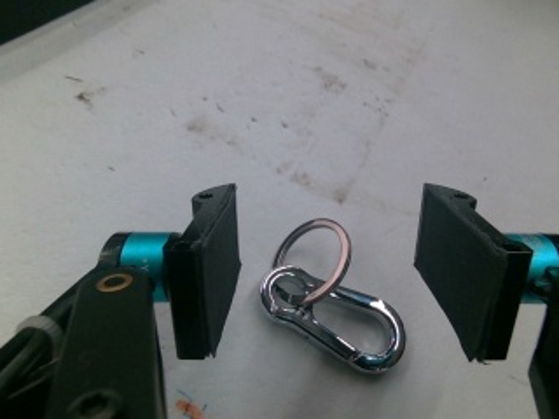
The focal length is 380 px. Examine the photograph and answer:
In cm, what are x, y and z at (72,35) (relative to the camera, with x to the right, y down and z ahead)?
(-10.3, -8.7, 19.3)

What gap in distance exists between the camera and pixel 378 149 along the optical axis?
0.567 feet

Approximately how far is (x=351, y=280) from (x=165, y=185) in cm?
7.8

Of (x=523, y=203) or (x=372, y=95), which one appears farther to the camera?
(x=372, y=95)

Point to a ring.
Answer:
(317, 254)

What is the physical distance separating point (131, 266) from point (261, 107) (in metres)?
0.122

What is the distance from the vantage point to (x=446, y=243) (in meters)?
0.088

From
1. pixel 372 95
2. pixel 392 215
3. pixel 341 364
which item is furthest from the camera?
pixel 372 95

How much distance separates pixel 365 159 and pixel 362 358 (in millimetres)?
87

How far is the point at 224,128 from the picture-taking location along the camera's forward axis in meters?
0.168

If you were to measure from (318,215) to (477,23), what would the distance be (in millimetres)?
212

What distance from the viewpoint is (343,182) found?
159 mm

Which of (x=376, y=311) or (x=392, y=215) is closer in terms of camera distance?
(x=376, y=311)

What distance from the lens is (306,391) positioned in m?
0.111

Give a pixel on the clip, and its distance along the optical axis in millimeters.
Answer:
[343, 318], 125 millimeters

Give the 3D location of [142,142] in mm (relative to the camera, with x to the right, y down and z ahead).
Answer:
(-56, -28, 158)

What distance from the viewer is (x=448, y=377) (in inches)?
4.62

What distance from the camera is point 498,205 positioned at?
162 mm

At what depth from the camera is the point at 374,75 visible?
205 millimetres
